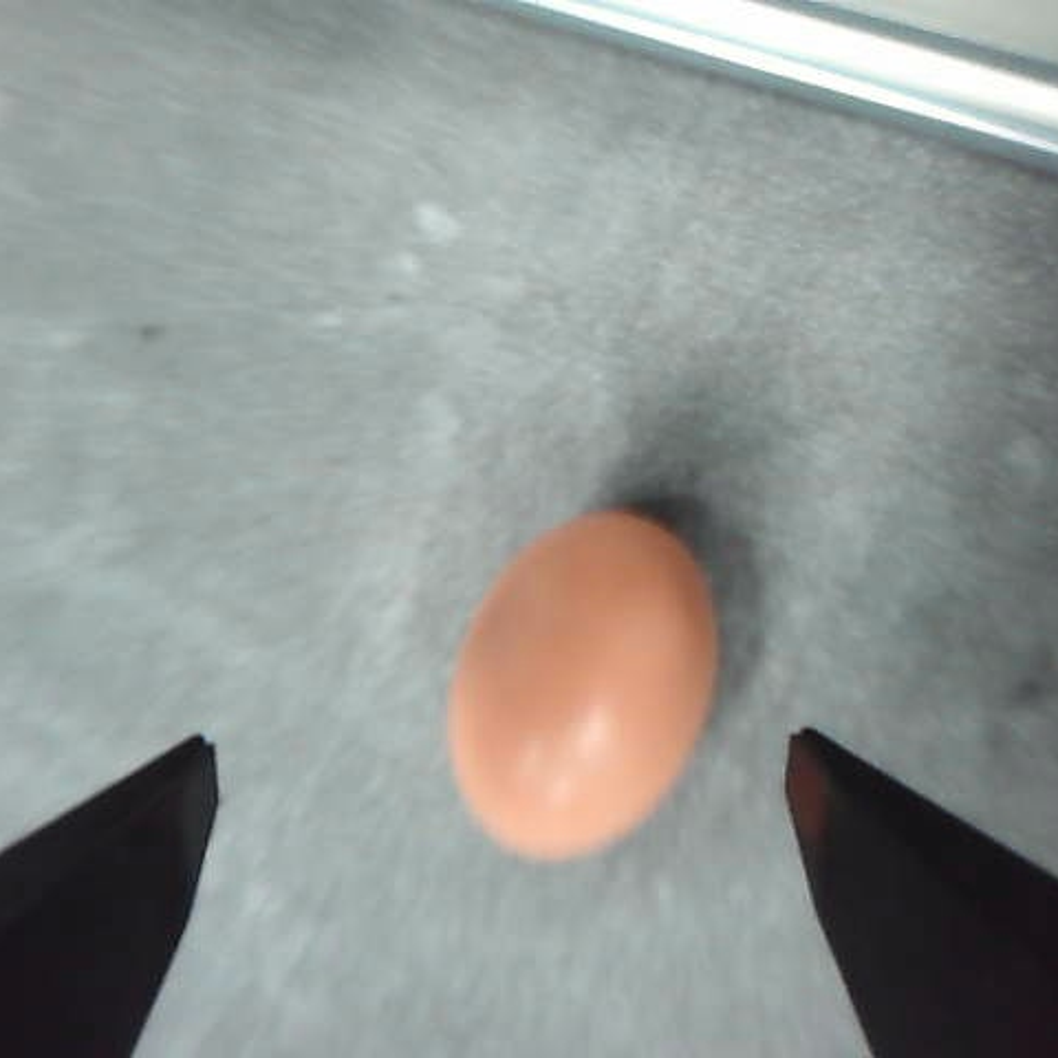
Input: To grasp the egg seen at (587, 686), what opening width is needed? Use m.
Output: 0.043 m.
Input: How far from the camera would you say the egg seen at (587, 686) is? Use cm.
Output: 15.7 cm.
